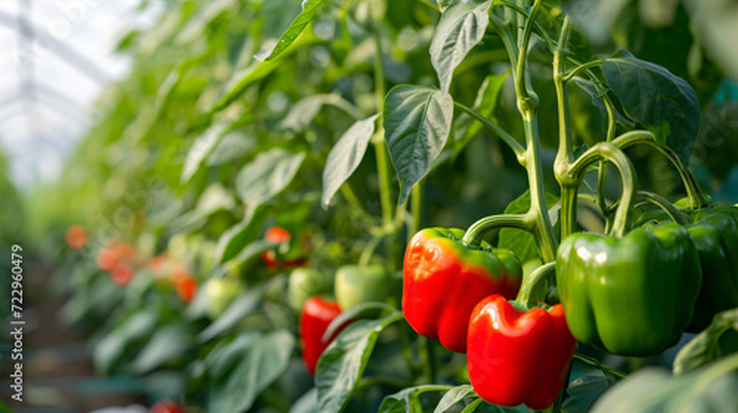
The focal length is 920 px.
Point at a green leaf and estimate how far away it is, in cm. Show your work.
Pixel: (415, 130)
Edges: (403, 202), (421, 86)
Size in the image = √((421 - 403)² + (202 - 86)²) = 117 px
Real size ≈ 7.9 cm
Depth = focal length · real size / size in the image = 920 · 7.9 / 117 = 62.1 cm
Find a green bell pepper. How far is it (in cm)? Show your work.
Pixel: (629, 288)
Edges: (561, 297), (700, 279)
Size in the image = √((700 - 561)² + (297 - 279)²) = 140 px
Real size ≈ 7.8 cm
Depth = focal length · real size / size in the image = 920 · 7.8 / 140 = 51.3 cm
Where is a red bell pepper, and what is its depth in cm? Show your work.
Pixel: (452, 282)
Edges: (406, 319), (507, 250)
Size in the image = √((507 - 406)² + (319 - 250)²) = 122 px
Real size ≈ 8.0 cm
Depth = focal length · real size / size in the image = 920 · 8.0 / 122 = 60.3 cm
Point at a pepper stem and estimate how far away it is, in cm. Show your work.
Pixel: (672, 157)
Edges: (629, 132), (707, 202)
Size in the image = √((707 - 629)² + (202 - 132)²) = 105 px
Real size ≈ 6.4 cm
Depth = focal length · real size / size in the image = 920 · 6.4 / 105 = 56.1 cm
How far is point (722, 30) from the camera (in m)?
0.396
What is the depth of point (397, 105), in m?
0.630
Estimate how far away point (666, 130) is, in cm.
60.0
